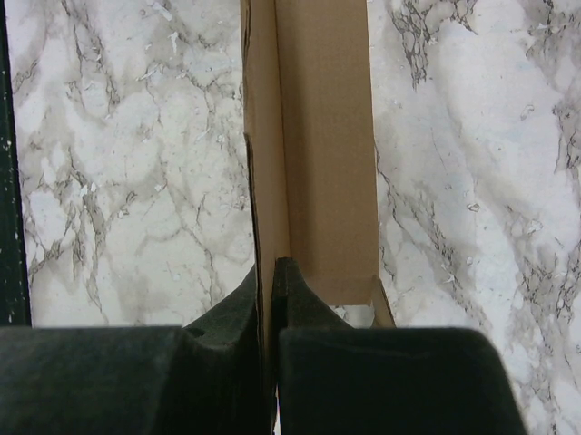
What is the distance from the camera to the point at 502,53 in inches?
10.35

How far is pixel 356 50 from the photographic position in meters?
0.197

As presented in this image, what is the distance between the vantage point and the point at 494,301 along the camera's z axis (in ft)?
0.898

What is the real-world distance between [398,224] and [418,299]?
0.062 meters

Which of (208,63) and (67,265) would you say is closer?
(208,63)

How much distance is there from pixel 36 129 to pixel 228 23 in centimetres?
21.4

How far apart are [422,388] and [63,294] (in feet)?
1.312

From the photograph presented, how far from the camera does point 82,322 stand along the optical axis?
1.133 ft

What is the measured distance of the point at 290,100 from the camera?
19.8 centimetres

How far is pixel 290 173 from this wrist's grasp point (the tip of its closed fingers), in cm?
6.8

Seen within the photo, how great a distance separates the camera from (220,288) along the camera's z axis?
0.316 meters

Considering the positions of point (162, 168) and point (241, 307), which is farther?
point (162, 168)

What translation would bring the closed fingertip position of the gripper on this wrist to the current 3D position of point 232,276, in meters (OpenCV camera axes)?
(-0.045, 0.032, 0.164)

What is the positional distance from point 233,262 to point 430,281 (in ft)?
0.537

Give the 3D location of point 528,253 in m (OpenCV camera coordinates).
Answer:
(0.179, 0.026, 0.267)

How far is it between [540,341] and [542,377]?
28 millimetres

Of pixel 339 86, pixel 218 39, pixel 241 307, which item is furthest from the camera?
pixel 218 39

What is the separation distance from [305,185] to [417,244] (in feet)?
0.420

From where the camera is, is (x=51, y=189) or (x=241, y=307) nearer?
(x=241, y=307)

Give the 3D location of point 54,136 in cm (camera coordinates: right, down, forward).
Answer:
(-22.8, -8.0, 34.0)

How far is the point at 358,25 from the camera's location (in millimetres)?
197

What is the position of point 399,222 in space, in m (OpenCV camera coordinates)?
(0.085, 0.003, 0.284)

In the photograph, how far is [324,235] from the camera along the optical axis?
0.672ft

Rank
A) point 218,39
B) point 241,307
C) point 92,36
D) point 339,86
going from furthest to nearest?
point 92,36 > point 218,39 > point 339,86 > point 241,307

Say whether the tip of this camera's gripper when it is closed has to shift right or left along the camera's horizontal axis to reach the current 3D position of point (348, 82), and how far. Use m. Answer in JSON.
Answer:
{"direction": "right", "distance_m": 0.038}

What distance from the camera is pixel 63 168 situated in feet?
1.115

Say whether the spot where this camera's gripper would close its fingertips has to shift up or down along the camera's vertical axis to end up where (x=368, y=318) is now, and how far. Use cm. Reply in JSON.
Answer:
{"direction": "down", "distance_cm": 6.3}
